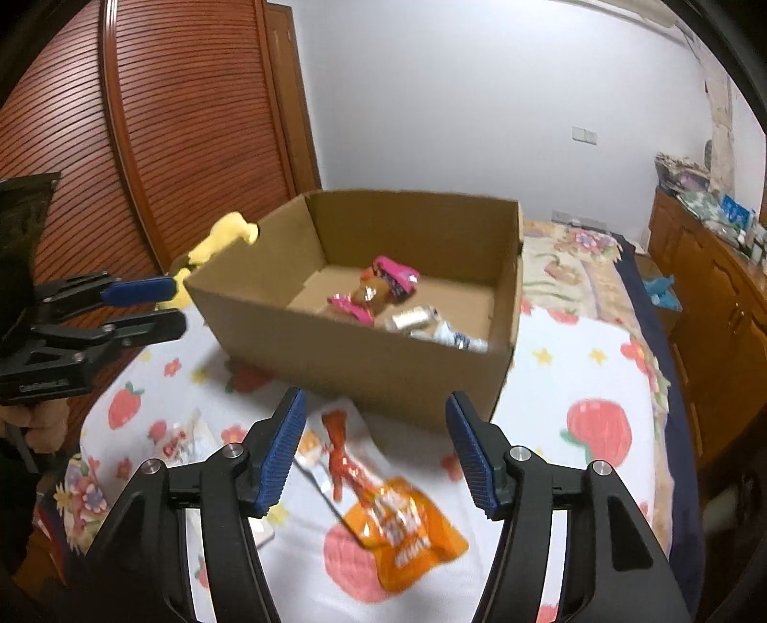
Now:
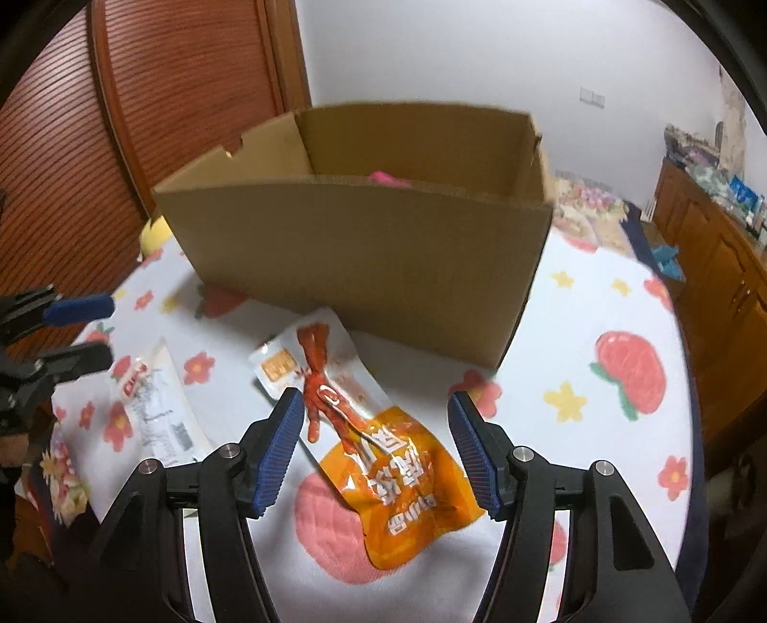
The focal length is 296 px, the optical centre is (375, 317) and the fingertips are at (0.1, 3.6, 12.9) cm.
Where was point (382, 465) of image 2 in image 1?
[390, 518]
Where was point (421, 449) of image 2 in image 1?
[419, 506]
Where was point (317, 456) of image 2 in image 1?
[341, 511]
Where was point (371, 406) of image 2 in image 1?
[381, 475]
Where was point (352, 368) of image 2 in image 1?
[366, 445]
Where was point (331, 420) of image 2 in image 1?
[351, 485]
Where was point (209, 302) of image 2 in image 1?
[238, 378]
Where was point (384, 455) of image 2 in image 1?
[391, 510]
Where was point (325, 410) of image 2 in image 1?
[346, 478]
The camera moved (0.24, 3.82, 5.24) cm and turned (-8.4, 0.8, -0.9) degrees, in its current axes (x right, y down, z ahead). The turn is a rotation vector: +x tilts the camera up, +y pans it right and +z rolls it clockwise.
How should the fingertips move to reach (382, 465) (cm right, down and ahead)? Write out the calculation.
Same point in image 1: (390, 518)
Lens distortion: too large to triangulate
Estimated depth ~ 14.0 cm
Right of the camera ~ 0.3 cm
Down from the camera ~ 7.7 cm
Offset = (right, down, depth) - fingertips = (0.3, 7.7, 14.0) - (0.1, 3.6, 12.9) = (0.2, 4.1, 1.1) cm
Between the fingers? no
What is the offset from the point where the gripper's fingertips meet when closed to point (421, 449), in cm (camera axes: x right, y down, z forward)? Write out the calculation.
Same point in image 1: (419, 506)
Lens distortion: too large to triangulate
Estimated depth ~ 14.1 cm
Right of the camera ~ 2.4 cm
Down from the camera ~ 6.8 cm
Offset = (right, down, depth) - fingertips = (2.4, 6.8, 14.1) - (0.1, 3.6, 12.9) = (2.3, 3.2, 1.2) cm
Between the fingers? no
